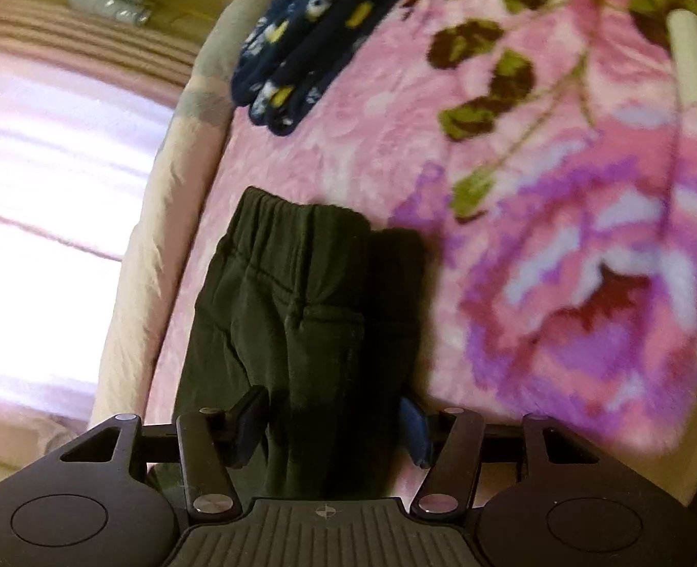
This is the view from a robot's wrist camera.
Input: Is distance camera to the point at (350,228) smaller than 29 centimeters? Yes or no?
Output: yes
